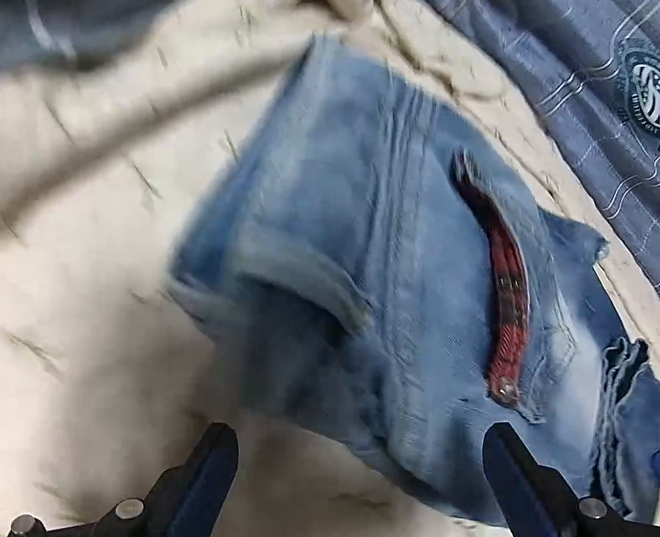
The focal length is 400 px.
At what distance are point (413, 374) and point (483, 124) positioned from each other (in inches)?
11.54

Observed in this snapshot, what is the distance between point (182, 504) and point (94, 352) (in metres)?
0.06

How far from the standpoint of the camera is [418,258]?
0.461ft

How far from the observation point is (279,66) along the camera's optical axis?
0.20 m

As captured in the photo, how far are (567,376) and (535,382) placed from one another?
0.06m

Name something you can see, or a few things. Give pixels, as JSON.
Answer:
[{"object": "cream quilt", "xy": [4, 281]}]

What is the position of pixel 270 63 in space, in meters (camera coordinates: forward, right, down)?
(0.191, -0.033, -0.111)

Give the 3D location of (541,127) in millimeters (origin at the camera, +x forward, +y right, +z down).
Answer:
(386, 234, -168)

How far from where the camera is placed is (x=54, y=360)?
99 millimetres

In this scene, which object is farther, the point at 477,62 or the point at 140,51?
the point at 477,62

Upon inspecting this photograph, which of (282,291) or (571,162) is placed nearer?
(282,291)

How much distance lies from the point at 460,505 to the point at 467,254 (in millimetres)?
96

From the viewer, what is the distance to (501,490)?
0.08 meters

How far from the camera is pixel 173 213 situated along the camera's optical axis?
0.461 ft

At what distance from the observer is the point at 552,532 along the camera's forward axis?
56 millimetres

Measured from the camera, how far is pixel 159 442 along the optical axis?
0.11 m

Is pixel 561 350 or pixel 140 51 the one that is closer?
pixel 140 51

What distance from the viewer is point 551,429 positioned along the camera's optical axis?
0.584ft
